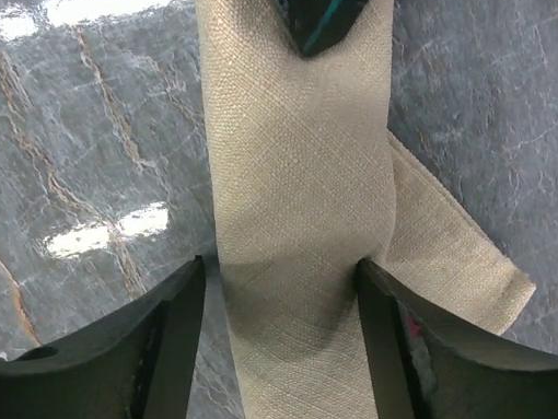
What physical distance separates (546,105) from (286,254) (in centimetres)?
10.3

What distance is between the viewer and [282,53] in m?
0.11

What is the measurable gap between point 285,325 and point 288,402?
2.9 cm

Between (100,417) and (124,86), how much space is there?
0.334ft

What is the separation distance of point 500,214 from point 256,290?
94mm

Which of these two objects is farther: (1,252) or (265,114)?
(1,252)

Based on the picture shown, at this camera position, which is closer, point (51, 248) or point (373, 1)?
point (373, 1)

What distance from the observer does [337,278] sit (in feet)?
0.45

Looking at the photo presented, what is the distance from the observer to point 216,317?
160 mm

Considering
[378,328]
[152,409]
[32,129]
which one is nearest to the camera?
[152,409]

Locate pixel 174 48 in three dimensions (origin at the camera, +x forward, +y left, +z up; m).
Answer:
(0.133, 0.032, 0.050)

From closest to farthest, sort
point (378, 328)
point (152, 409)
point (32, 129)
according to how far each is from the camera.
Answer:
point (152, 409) → point (378, 328) → point (32, 129)

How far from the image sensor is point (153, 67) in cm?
13.4

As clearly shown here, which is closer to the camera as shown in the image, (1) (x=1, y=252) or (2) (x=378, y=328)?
(2) (x=378, y=328)

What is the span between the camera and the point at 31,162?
0.461 ft

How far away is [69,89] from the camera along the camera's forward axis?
13.5 cm

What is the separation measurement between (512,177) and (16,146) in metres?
0.17

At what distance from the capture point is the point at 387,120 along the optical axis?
14.3cm

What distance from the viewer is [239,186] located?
0.12 meters

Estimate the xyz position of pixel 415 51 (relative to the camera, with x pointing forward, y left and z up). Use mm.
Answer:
(137, -44, 51)

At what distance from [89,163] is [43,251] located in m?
0.04

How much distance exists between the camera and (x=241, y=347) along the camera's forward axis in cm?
14.0

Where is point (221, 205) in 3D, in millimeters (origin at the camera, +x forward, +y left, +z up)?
(128, 17, 1)
